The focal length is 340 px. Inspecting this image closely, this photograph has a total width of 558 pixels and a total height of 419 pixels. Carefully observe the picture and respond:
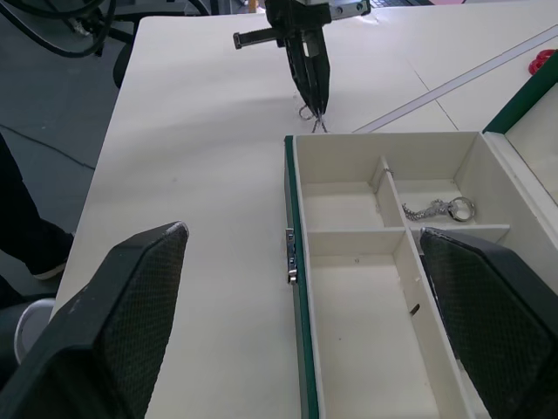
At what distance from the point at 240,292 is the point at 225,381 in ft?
0.202

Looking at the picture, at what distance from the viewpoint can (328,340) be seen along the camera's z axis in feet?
0.764

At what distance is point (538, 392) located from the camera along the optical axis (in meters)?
0.060

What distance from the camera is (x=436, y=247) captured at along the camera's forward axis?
0.094 m

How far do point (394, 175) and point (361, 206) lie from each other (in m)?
0.045

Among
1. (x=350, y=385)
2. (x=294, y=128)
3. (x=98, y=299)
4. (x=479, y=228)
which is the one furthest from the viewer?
(x=294, y=128)

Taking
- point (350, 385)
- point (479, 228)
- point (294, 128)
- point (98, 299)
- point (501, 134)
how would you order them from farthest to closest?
point (294, 128)
point (501, 134)
point (479, 228)
point (350, 385)
point (98, 299)

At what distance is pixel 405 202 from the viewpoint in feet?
1.006

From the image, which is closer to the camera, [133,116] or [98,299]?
[98,299]

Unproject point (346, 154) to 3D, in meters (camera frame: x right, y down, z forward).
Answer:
(0.060, -0.047, 0.300)

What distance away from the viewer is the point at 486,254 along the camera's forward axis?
7.4 centimetres

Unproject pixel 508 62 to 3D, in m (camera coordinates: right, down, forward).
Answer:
(0.328, -0.208, 0.479)

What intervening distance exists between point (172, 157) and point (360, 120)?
8.37 inches

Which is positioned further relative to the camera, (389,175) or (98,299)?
(389,175)

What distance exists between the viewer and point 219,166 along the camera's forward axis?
344 mm

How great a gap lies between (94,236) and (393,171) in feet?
0.887

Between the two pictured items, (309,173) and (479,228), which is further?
(309,173)

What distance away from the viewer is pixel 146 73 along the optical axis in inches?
18.06

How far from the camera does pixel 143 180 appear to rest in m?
0.333

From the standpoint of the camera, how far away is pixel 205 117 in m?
0.395

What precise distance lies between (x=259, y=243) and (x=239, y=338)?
0.260 ft

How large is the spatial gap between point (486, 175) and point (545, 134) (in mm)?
49

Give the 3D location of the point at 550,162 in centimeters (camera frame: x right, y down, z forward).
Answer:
(20.3, -3.4, 25.1)
